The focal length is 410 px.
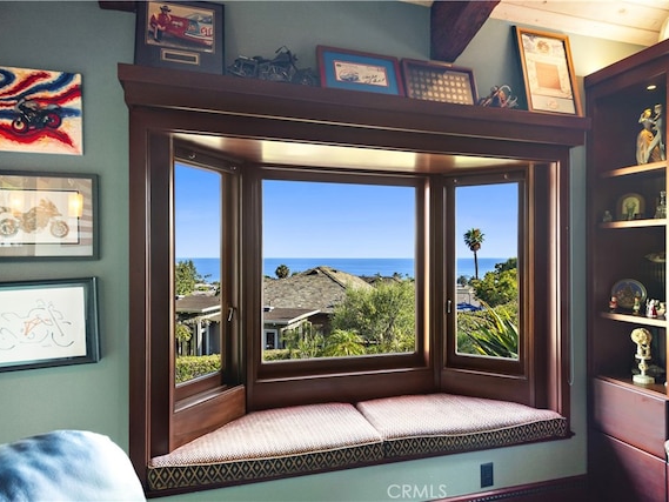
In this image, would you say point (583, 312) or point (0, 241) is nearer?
point (0, 241)

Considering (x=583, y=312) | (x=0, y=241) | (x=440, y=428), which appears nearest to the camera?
(x=0, y=241)

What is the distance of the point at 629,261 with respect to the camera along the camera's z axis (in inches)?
87.2

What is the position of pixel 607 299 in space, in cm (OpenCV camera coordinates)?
(143, 25, 218)

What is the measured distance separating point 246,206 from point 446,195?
3.67ft

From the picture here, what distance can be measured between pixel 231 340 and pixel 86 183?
96 cm

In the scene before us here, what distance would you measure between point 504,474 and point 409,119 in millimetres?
1726

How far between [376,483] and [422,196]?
1483 millimetres

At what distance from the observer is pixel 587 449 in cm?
216

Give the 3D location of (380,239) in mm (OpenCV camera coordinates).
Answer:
(259, -67, 2333)

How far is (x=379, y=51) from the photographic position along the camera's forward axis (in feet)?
6.39

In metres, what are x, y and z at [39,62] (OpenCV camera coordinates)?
(-1.10, -0.70, 1.52)

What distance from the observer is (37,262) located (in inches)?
59.8

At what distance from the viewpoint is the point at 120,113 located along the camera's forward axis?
1.60 meters

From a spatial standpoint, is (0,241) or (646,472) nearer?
(0,241)

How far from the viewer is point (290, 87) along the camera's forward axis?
164 centimetres

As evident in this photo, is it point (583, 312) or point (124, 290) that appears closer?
point (124, 290)

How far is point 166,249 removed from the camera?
1640mm

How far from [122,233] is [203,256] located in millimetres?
406

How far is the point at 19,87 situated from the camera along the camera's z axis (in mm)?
1492

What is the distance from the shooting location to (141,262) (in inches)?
61.6

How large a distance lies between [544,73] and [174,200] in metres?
1.91

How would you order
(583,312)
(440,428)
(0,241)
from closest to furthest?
(0,241) < (440,428) < (583,312)
